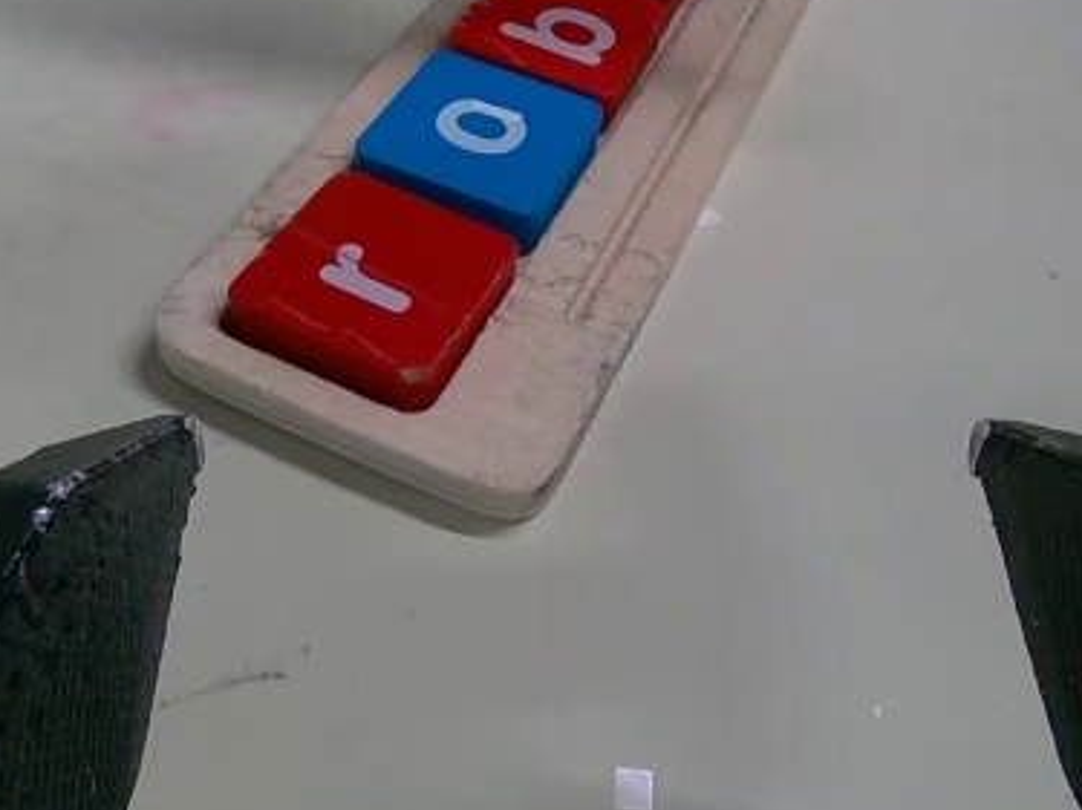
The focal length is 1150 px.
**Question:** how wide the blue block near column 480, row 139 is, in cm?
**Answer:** 3.3 centimeters

